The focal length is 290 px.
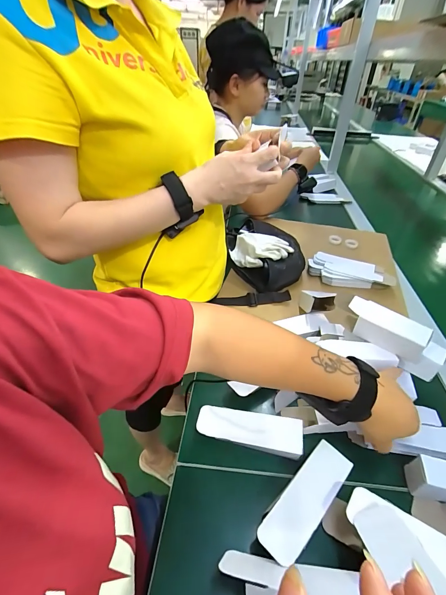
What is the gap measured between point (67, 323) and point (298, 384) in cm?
22.6

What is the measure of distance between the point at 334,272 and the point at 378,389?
0.409 m

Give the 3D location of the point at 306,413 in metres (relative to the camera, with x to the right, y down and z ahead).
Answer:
(0.122, 0.168, 0.424)

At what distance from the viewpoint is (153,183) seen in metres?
0.411

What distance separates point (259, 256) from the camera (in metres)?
0.658

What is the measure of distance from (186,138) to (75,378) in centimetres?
35.6

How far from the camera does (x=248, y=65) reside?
82.6 cm

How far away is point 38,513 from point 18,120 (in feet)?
1.119

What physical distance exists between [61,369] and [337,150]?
1.616 metres

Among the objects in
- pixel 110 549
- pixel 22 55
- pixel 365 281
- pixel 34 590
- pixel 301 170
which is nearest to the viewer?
pixel 34 590

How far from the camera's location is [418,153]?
5.606ft

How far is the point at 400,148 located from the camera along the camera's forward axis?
1.781 m

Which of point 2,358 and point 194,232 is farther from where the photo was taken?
point 194,232

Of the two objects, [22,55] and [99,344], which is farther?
[22,55]

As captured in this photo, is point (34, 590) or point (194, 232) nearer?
point (34, 590)

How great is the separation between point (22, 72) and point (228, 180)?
24.5 cm

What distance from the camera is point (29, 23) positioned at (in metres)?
0.297

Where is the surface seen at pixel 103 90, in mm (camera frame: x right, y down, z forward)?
(-134, -232, 332)

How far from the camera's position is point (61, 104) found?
1.053 ft

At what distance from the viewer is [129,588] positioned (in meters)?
0.208

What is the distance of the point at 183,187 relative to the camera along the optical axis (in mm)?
401

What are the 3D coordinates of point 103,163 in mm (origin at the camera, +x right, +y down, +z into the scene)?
(-153, -171, 379)

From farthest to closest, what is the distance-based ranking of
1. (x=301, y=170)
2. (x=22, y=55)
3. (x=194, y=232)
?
(x=301, y=170)
(x=194, y=232)
(x=22, y=55)
